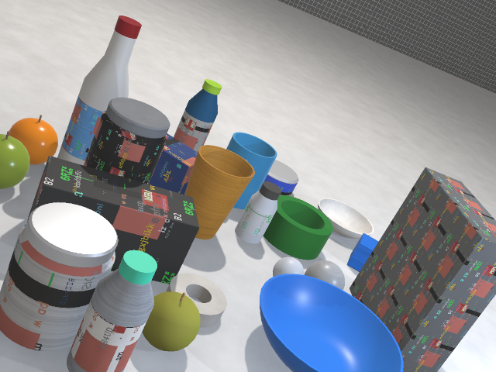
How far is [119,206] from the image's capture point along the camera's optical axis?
2.118ft

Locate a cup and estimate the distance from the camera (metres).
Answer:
[216,186], 0.786 metres

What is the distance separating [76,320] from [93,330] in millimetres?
33

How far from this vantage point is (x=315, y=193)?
1171 millimetres

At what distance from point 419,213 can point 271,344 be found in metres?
0.276

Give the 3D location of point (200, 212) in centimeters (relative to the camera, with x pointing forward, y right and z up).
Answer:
(81.0, -6.5, -3.6)

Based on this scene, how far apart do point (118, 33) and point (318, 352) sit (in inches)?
18.09

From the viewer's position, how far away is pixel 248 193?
3.137ft

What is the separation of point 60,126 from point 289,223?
392 millimetres

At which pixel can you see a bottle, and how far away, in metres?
[100, 91], 0.757 metres

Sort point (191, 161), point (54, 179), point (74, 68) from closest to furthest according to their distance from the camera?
point (54, 179), point (191, 161), point (74, 68)

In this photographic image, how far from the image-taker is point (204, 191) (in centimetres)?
79.5

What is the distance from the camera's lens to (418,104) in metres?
2.603

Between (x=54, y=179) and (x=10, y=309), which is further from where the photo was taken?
(x=54, y=179)

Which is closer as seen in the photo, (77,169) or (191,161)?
(77,169)

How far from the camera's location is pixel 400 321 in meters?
0.741

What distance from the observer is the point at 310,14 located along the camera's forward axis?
380.8 cm

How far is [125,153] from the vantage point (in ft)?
2.294

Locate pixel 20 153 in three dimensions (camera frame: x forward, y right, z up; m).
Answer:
(0.711, -0.271, 0.039)
